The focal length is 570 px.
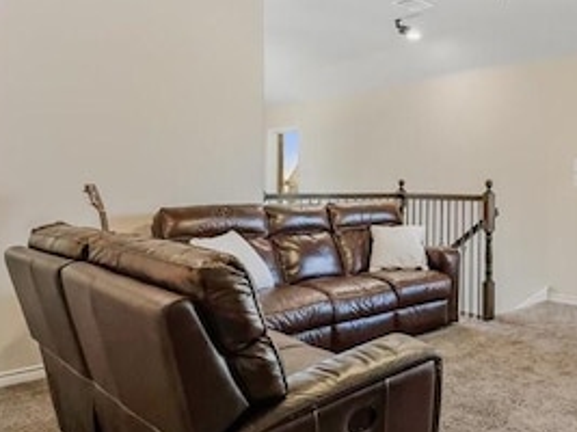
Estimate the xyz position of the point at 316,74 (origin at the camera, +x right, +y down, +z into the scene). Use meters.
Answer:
(0.44, -1.87, 7.59)

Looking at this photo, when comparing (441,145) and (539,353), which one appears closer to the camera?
(539,353)

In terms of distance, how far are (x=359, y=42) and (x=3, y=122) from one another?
3.65 metres

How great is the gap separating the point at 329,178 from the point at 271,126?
5.68 ft

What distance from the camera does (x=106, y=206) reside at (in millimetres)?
4116

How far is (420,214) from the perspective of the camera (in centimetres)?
658

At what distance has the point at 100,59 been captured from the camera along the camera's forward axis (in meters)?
4.03

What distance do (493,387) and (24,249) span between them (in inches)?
94.9

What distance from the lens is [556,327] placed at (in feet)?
14.2

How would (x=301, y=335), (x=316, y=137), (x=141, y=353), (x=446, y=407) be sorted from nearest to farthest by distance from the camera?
(x=141, y=353), (x=446, y=407), (x=301, y=335), (x=316, y=137)

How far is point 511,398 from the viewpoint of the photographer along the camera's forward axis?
293 centimetres

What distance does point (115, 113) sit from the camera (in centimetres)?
410

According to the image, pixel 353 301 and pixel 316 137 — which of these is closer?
pixel 353 301

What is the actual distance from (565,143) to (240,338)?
15.8 feet

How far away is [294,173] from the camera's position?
9.75m

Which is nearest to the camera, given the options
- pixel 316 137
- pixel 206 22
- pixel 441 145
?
pixel 206 22

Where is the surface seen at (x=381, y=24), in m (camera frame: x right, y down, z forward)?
(0.96, -1.91, 5.57)

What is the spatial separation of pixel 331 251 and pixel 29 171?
81.1 inches

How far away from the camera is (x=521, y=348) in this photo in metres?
3.80

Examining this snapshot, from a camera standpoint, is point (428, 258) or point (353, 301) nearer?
point (353, 301)

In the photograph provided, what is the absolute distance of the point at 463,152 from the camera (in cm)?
634

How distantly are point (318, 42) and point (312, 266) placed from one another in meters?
3.08

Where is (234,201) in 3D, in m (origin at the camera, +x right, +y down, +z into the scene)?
(-0.36, -0.11, 4.66)
